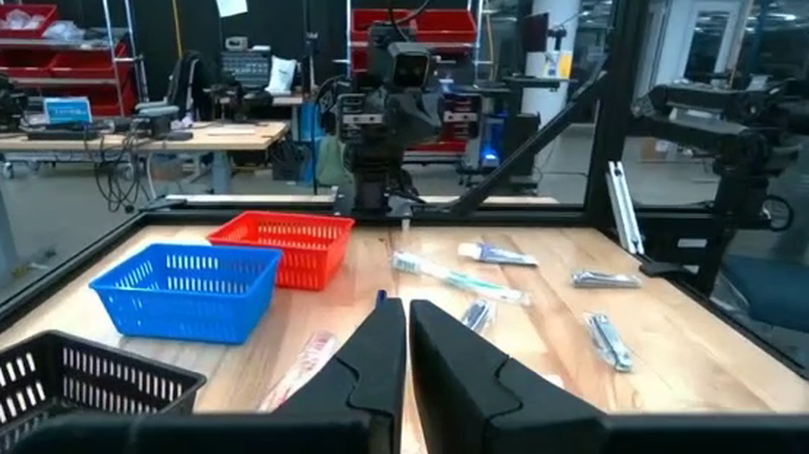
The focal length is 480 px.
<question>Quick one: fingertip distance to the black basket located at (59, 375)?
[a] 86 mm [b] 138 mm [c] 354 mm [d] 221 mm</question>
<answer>[c]</answer>
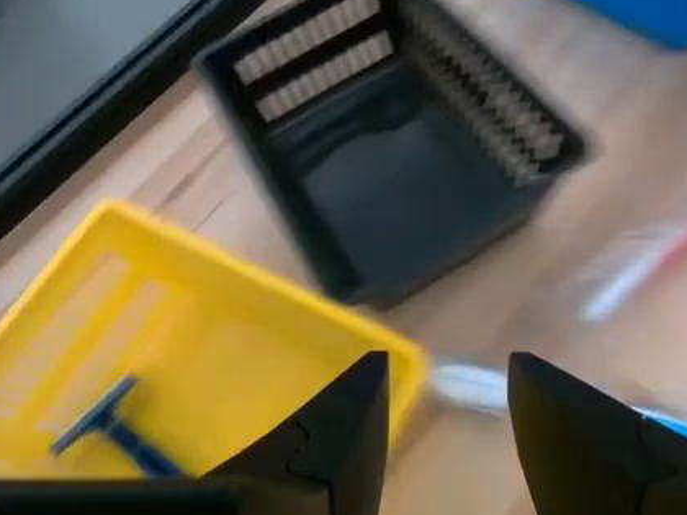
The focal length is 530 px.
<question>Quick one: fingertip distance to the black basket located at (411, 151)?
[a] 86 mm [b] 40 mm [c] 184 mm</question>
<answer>[c]</answer>
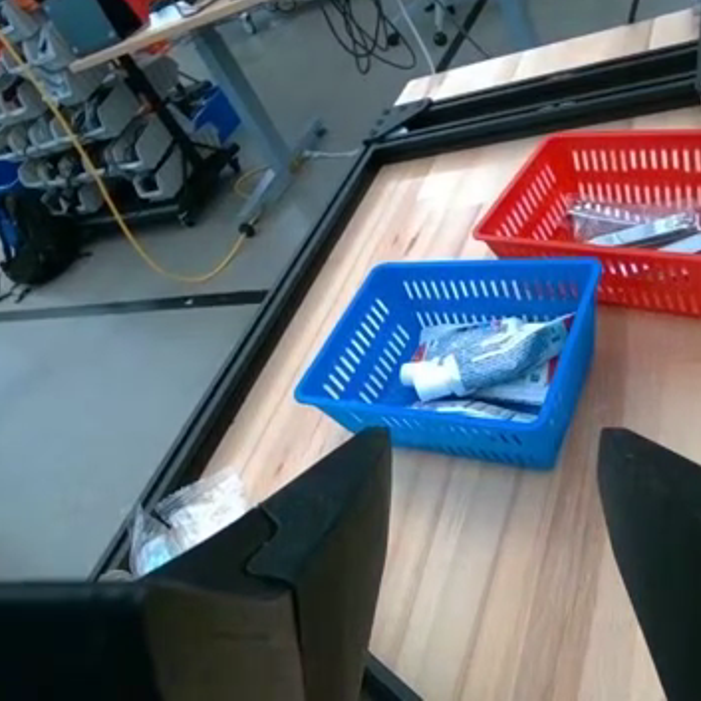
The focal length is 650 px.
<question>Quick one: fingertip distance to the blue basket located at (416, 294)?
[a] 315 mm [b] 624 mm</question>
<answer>[a]</answer>
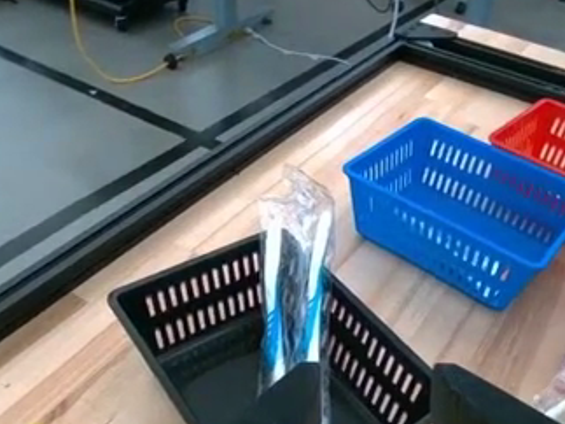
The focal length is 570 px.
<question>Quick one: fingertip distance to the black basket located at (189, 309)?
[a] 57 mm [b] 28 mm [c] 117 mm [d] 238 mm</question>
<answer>[d]</answer>
